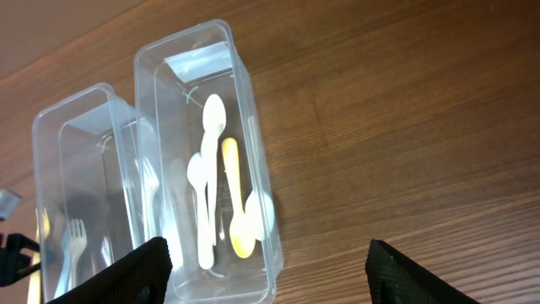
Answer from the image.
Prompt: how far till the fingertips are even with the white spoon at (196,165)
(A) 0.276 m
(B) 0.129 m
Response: (A) 0.276 m

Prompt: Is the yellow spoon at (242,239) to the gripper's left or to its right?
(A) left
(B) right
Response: (A) left

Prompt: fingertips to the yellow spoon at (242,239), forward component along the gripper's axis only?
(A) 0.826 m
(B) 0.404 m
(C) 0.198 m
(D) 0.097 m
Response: (C) 0.198 m

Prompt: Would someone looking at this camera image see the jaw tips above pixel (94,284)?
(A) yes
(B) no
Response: (A) yes

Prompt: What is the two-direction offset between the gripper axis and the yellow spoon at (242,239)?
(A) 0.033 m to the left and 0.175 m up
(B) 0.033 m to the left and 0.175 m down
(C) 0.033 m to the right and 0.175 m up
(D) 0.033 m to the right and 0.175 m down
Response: (B) 0.033 m to the left and 0.175 m down

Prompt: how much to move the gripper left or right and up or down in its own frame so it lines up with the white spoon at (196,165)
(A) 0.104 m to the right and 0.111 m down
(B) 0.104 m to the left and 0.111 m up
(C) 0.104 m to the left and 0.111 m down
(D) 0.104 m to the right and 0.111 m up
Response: (C) 0.104 m to the left and 0.111 m down

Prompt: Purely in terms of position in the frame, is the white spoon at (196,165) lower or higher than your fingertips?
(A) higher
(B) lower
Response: (A) higher

